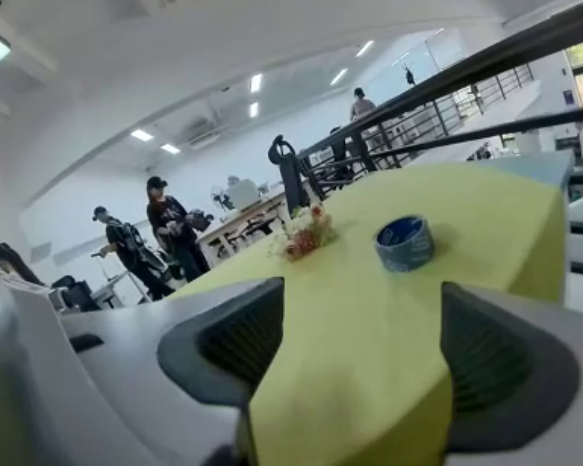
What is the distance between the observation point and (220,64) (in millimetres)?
2250

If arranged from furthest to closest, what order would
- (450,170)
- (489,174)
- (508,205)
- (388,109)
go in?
1. (388,109)
2. (450,170)
3. (489,174)
4. (508,205)

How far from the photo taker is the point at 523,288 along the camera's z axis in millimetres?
177

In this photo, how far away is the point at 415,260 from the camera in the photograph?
0.952 feet

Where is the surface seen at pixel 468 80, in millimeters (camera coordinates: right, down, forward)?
(463, -396, 399)

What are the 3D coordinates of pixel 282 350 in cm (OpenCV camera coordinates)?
(-1.7, 16.1, 32.0)

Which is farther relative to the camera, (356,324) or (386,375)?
(356,324)

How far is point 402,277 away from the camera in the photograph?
298 mm

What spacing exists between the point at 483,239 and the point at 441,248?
0.062 metres

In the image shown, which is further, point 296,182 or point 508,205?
point 296,182

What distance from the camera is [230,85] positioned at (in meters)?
2.506

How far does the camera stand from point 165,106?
229.3 centimetres

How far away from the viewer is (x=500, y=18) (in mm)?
2364

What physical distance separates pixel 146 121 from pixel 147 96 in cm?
29.7

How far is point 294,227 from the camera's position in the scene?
0.551 meters

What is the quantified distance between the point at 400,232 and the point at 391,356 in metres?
0.204

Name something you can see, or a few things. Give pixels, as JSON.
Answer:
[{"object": "tape", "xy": [403, 239]}]

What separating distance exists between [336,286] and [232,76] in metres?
2.808
